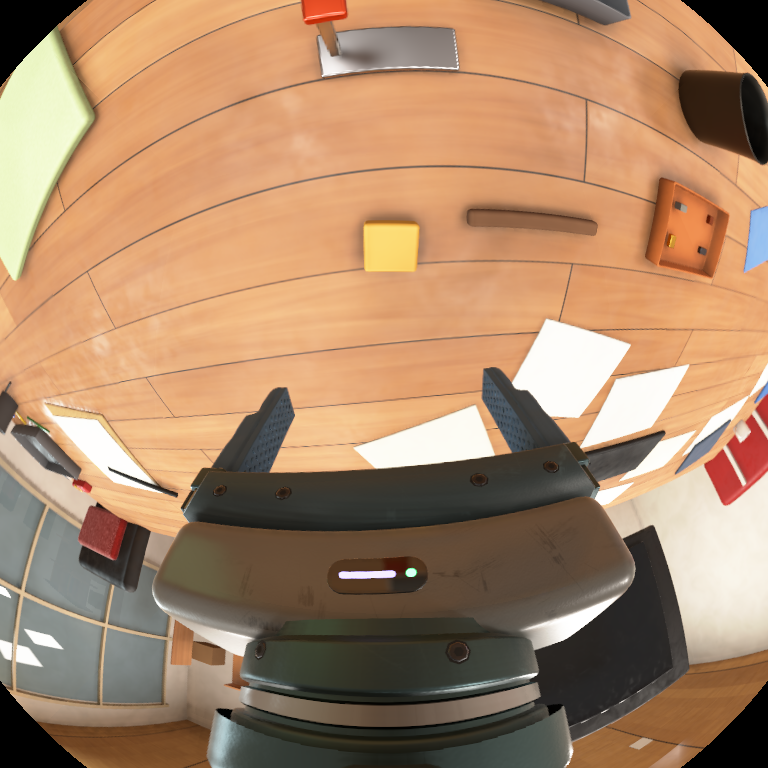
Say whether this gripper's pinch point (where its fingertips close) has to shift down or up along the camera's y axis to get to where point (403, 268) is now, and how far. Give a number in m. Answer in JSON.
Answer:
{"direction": "up", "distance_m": 0.117}

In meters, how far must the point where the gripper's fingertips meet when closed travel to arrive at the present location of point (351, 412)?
0.28

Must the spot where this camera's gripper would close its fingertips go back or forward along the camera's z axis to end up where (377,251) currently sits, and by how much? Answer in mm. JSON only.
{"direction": "forward", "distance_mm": 92}

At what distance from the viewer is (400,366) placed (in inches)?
14.99

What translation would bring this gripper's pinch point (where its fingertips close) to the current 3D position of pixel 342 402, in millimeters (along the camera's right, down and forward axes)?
(-61, 22, 260)

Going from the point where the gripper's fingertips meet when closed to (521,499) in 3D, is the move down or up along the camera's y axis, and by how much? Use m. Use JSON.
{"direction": "down", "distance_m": 0.022}

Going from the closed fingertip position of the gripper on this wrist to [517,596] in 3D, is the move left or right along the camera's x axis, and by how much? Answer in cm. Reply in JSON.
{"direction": "right", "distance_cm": 2.3}

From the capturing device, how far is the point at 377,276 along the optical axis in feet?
0.97

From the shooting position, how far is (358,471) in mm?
76

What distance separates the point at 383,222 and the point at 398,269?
49 millimetres

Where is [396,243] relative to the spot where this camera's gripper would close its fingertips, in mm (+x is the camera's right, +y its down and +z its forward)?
(11, -136, 87)

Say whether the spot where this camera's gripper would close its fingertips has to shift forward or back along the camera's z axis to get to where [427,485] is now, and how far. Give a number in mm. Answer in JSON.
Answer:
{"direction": "back", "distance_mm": 95}

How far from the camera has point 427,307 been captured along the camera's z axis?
1.057 feet

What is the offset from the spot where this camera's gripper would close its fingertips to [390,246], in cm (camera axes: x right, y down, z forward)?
(0.5, -13.4, 8.9)

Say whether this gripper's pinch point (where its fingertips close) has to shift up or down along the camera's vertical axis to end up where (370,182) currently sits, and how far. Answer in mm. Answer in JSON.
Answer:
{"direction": "up", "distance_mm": 191}

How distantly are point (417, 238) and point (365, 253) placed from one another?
0.05 m

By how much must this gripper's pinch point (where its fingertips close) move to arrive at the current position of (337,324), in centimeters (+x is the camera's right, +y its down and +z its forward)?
(-5.5, -7.4, 16.9)

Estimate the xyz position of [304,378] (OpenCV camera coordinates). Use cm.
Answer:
(-10.8, -0.7, 38.9)

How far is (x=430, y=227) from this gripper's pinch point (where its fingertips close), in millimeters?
191
